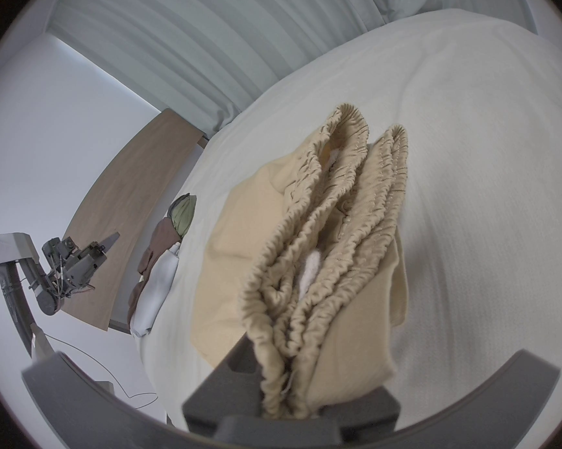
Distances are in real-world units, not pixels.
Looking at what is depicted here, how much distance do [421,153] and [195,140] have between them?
4.876ft

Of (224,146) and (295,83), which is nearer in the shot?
(295,83)

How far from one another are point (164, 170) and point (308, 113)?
1082 mm

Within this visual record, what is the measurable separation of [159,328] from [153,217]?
0.796 meters

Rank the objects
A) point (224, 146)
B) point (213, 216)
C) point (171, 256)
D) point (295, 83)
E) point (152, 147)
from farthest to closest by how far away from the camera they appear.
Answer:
point (152, 147), point (224, 146), point (295, 83), point (171, 256), point (213, 216)

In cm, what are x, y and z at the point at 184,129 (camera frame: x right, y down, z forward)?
(-77.3, -74.8, 112.9)

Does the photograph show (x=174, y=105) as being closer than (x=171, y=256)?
No

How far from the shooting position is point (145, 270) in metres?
0.487

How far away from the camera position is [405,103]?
0.455 ft

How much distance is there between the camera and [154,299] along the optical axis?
36.1 cm

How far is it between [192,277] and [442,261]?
1.184ft

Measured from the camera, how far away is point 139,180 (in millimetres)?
835

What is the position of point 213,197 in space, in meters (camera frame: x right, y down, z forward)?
(-0.175, -0.068, 0.421)

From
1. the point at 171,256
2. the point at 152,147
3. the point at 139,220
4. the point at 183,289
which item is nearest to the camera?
the point at 183,289

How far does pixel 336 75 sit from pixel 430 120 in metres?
0.354

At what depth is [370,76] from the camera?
224 mm

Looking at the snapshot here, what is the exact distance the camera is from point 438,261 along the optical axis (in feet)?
0.253

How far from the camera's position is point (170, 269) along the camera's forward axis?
393 millimetres

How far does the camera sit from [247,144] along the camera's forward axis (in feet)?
1.513

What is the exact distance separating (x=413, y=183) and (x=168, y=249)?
0.551 m

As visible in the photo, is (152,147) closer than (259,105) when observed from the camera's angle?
No

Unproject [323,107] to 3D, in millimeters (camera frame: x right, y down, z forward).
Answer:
(77, -220, 271)

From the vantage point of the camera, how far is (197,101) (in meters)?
1.002
